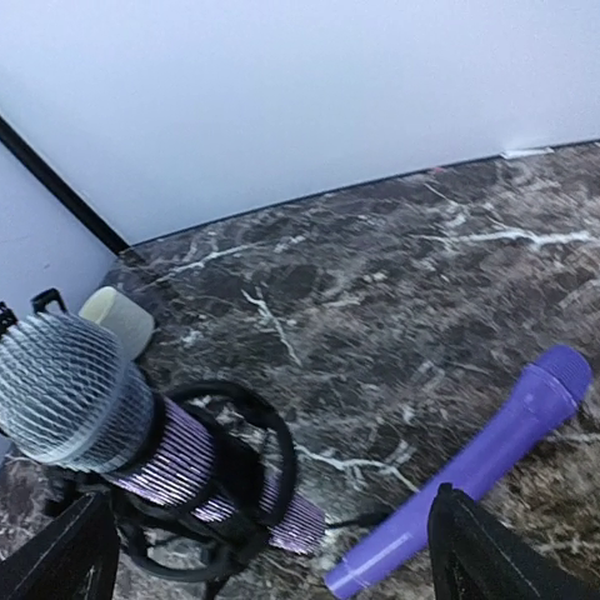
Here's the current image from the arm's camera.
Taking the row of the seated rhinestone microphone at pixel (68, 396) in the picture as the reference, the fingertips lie below it.
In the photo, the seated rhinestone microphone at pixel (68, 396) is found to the left of the gripper.
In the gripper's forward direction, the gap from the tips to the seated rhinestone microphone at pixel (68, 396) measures 1.3 inches.
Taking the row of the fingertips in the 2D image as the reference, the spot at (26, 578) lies below it.
